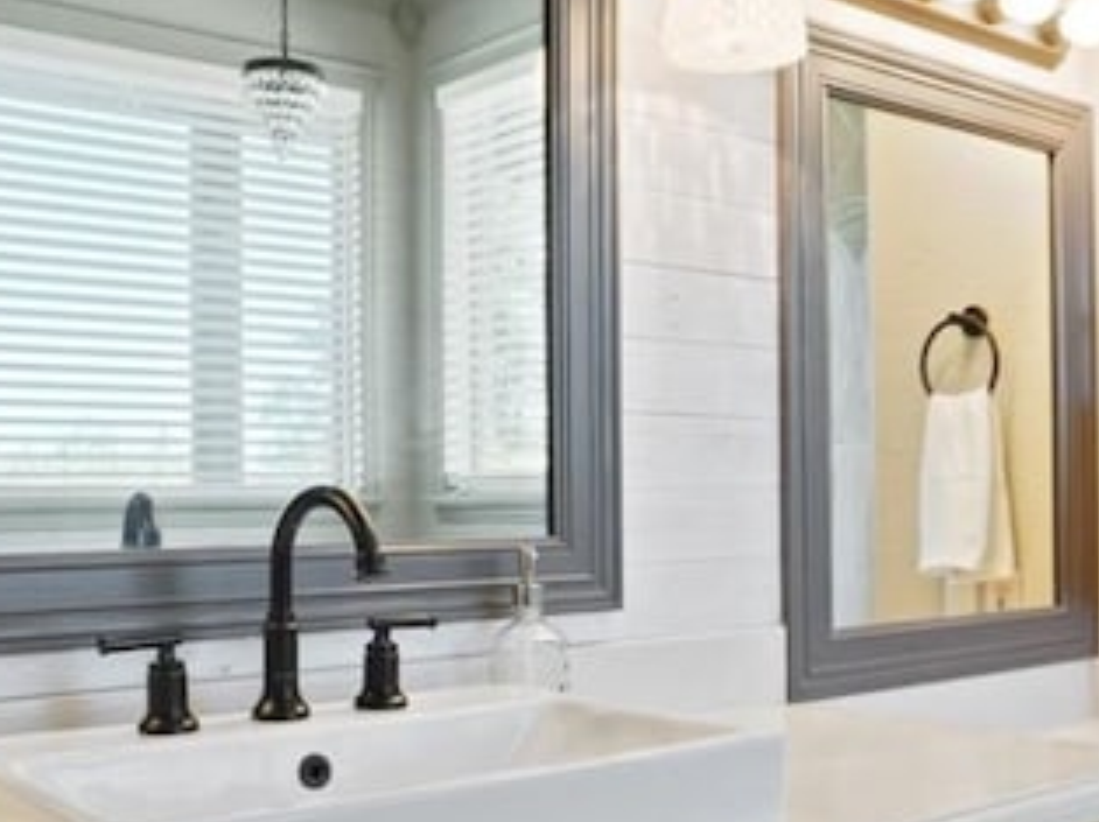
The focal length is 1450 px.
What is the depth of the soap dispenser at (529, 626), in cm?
152.8
